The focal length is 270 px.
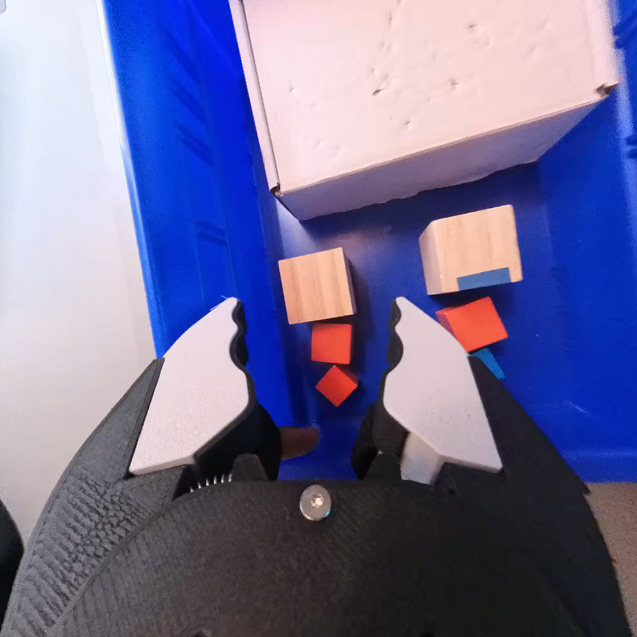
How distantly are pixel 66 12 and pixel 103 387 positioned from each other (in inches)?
13.31

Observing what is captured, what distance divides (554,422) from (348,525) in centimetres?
17.1

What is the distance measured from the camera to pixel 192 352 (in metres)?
0.090

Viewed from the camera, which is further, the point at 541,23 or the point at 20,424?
the point at 20,424

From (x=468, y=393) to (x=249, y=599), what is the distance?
0.219 feet

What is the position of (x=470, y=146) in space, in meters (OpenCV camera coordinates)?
(0.074, -0.084, 0.131)

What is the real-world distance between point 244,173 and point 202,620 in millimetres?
209

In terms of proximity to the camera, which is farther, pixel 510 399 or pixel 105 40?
pixel 105 40

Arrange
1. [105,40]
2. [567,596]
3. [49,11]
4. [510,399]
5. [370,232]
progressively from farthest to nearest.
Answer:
[49,11] > [370,232] > [105,40] > [510,399] > [567,596]

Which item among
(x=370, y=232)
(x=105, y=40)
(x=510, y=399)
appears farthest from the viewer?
(x=370, y=232)

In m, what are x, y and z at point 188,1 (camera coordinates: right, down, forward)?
(-0.073, -0.178, 0.150)

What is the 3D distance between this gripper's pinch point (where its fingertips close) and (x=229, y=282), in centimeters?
5.1

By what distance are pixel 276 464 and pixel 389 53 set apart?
0.645 ft

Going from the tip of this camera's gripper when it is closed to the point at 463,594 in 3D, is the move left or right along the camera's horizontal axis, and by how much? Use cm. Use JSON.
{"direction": "right", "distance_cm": 2.2}

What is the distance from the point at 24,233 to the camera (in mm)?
263

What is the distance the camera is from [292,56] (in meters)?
0.136

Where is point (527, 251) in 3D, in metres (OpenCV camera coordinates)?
(0.131, -0.042, 0.168)

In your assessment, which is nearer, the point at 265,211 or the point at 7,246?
the point at 265,211

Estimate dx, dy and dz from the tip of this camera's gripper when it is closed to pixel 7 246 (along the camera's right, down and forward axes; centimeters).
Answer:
(-31.2, -6.2, 12.5)

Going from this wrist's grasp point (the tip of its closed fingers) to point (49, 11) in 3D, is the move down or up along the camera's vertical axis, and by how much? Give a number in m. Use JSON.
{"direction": "up", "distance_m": 0.269}

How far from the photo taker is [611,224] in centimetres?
12.6

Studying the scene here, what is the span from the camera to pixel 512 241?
13.4cm

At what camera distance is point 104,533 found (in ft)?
0.160

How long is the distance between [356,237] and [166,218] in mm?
118

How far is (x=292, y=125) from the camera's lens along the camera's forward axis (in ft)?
0.454

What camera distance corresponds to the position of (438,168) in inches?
5.75

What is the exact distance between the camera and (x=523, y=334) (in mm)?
170
